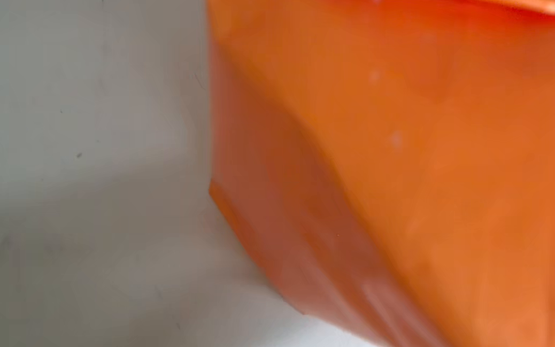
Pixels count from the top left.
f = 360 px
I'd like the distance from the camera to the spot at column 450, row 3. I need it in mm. 59 mm.
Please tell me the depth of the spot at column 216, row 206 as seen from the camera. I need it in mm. 174 mm.
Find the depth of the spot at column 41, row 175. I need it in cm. 16.7 cm.
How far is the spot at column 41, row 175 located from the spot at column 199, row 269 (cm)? 7.1 cm.
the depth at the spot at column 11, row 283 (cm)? 15.8 cm.
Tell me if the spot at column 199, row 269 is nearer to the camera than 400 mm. Yes.
